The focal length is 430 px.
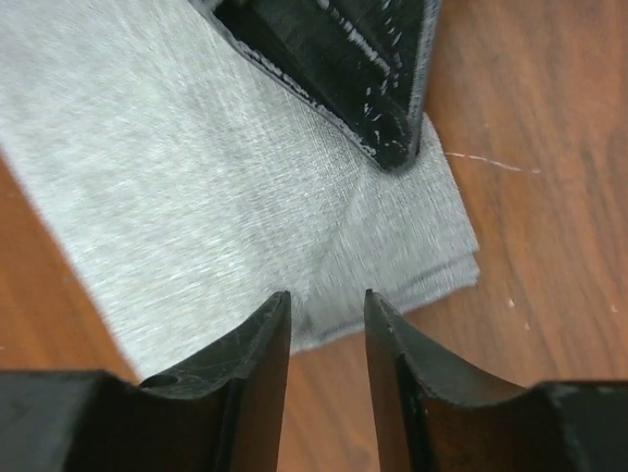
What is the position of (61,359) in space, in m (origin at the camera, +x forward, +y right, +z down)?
(0.233, -0.137, 0.067)

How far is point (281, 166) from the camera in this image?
0.174 metres

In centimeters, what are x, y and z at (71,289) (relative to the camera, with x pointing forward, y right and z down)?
(21.9, -12.3, 2.7)

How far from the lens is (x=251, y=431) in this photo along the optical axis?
0.072 metres

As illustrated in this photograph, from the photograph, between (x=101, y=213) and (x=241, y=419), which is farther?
(x=101, y=213)

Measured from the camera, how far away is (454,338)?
177 mm

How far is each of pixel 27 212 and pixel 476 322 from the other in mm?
217

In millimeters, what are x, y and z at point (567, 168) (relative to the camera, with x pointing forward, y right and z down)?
(151, 92, -25)

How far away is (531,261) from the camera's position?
16.2 cm

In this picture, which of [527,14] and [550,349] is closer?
[527,14]

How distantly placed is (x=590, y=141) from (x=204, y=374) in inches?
5.85

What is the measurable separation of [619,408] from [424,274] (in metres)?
0.139

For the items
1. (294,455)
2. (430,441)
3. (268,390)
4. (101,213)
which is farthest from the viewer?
(294,455)

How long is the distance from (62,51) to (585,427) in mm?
212

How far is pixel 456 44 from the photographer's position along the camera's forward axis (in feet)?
0.492

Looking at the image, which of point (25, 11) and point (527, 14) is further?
point (25, 11)

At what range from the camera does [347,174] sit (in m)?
0.170

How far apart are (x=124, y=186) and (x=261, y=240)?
0.210 ft

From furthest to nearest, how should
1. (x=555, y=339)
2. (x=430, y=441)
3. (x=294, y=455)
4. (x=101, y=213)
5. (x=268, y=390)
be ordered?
(x=294, y=455)
(x=101, y=213)
(x=555, y=339)
(x=268, y=390)
(x=430, y=441)

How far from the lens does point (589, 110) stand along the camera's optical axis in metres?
0.145

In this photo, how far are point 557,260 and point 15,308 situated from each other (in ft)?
0.870

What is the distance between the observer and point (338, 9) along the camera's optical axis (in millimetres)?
114

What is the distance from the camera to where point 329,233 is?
0.176 meters
